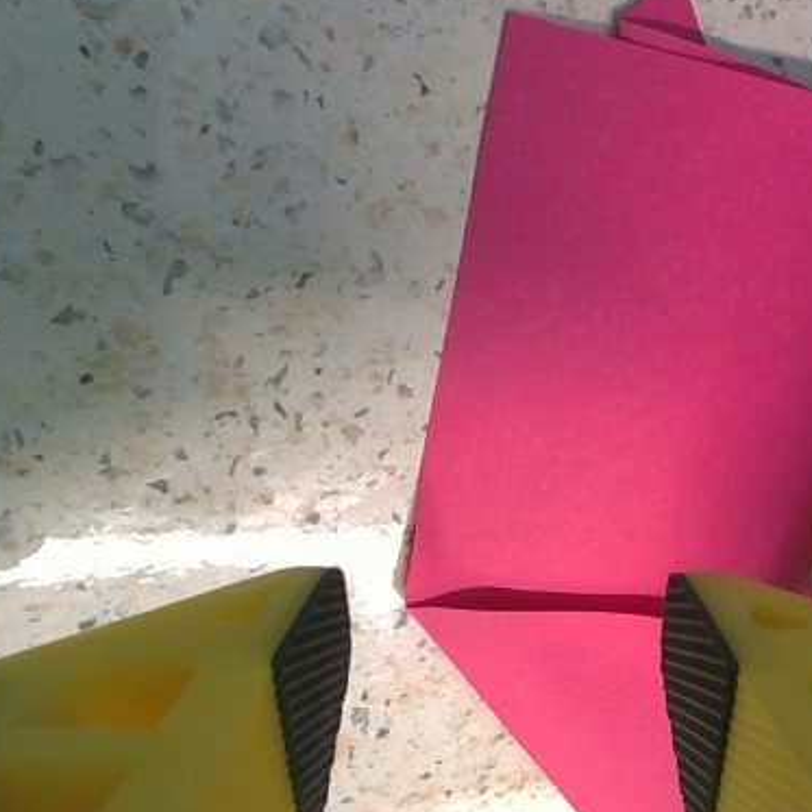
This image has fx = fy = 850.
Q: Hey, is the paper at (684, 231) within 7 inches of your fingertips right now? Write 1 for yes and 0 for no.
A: 1
